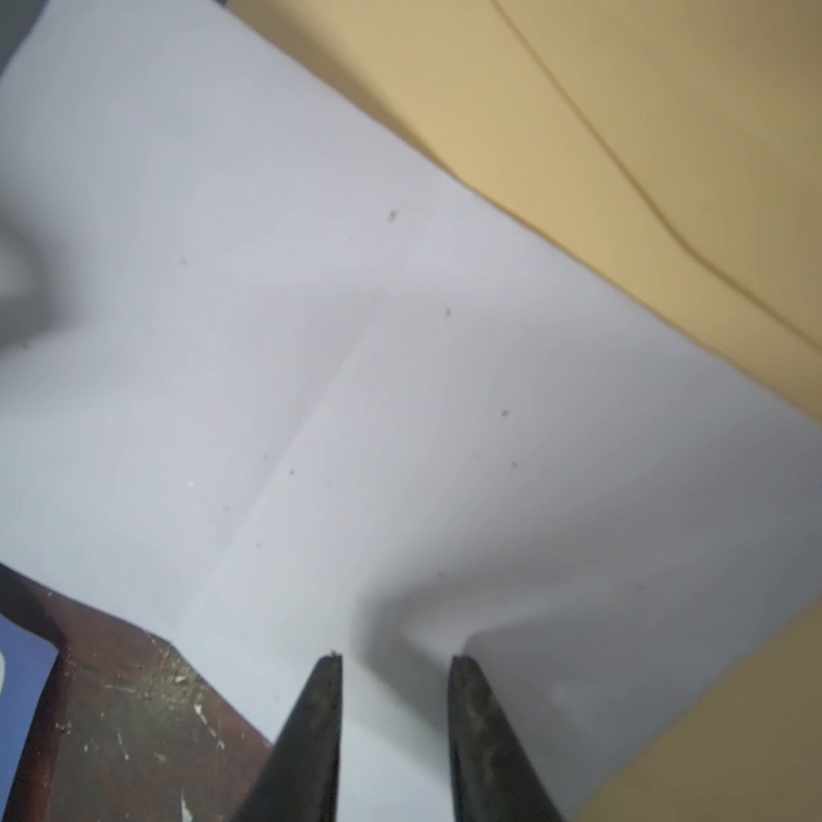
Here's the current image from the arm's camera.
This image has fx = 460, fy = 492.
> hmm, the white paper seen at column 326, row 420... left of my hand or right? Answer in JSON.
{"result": "left"}
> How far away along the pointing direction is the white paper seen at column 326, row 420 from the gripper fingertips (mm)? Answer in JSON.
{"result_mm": 23}
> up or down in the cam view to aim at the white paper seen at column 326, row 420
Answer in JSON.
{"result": "up"}
